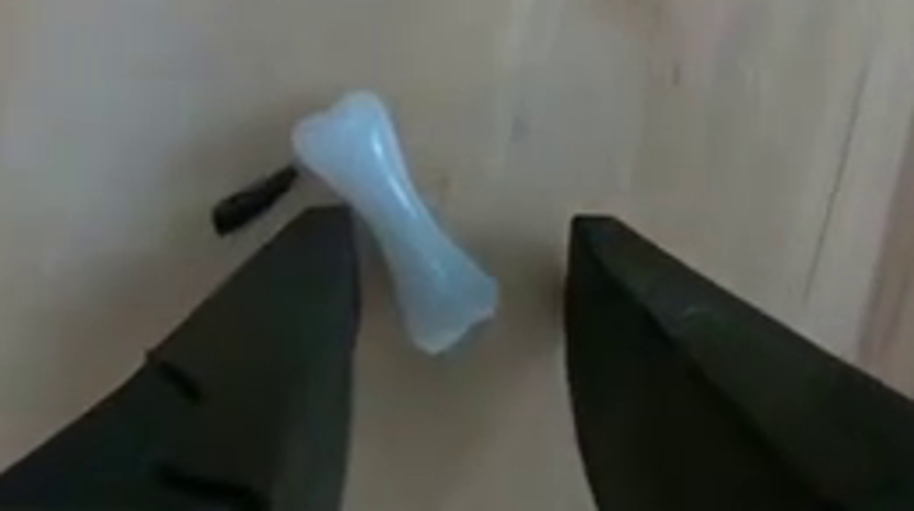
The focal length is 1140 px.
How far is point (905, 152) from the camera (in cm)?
11.1
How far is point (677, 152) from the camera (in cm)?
10.9
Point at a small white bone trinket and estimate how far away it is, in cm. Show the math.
Position in the image: (386, 222)
Edge pixels: (326, 108), (465, 335)
Size in pixels = sqrt((465 - 326)**2 + (335 - 108)**2) = 266 px
True size ~ 2.4 cm
Depth = focal length * true size / size in pixels = 1140 * 2.4 / 266 = 10.3 cm
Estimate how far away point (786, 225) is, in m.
0.109
